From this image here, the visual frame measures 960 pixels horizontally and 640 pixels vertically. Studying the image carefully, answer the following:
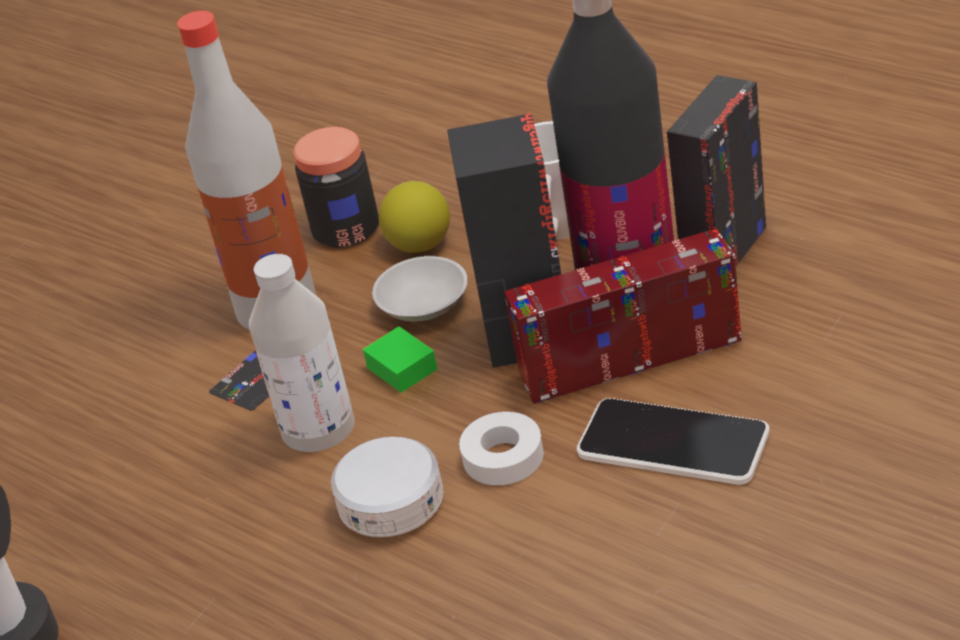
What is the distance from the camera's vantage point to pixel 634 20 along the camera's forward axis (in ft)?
6.467

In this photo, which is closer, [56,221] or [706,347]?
[706,347]

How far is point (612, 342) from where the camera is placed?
1489 millimetres

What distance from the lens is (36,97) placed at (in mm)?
2040

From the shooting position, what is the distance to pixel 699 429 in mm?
1439

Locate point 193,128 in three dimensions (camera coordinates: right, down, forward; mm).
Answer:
(-242, -162, 1526)

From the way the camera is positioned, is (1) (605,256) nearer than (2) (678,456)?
No

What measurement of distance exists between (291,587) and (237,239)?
340mm

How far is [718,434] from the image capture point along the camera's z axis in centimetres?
143.1

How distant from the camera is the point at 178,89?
2.005 m

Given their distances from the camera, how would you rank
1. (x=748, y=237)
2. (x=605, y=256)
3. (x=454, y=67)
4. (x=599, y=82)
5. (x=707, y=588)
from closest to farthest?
1. (x=707, y=588)
2. (x=599, y=82)
3. (x=605, y=256)
4. (x=748, y=237)
5. (x=454, y=67)

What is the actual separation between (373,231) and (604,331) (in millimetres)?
331

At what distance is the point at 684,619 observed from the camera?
1.299m

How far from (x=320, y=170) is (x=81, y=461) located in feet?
1.134

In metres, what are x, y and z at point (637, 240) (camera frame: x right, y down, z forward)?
(0.130, -0.066, 1.498)

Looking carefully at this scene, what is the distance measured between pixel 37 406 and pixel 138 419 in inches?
4.06

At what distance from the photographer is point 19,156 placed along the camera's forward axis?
194.5 cm

